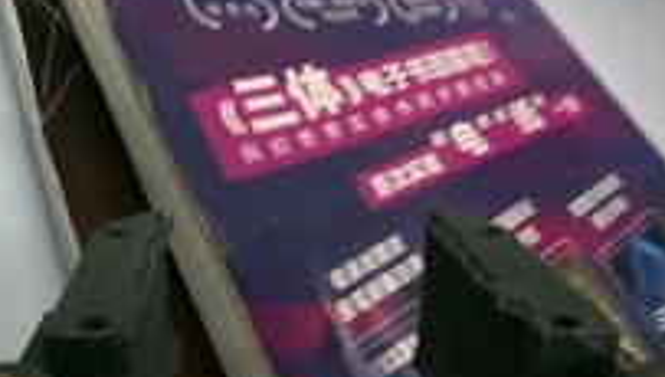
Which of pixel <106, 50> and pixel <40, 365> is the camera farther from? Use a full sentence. Measured from the camera, the farther of pixel <106, 50> and pixel <40, 365> is pixel <106, 50>.
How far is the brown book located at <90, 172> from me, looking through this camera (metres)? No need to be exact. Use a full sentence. The range from the camera to the brown book located at <90, 172> is 0.16 m.
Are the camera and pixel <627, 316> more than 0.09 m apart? yep
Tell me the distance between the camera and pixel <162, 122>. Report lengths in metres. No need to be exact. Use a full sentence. The distance between the camera and pixel <162, 122> comes out to 0.16 m.
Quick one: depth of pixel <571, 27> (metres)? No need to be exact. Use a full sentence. Pixel <571, 27> is at a depth of 0.34 m.
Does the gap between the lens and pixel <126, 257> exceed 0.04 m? yep
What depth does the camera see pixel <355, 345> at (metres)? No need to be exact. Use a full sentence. Seen from the camera, pixel <355, 345> lies at a depth of 0.15 m.
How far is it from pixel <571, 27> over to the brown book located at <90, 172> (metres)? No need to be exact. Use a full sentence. The vector from pixel <571, 27> to the brown book located at <90, 172> has a length of 0.25 m.
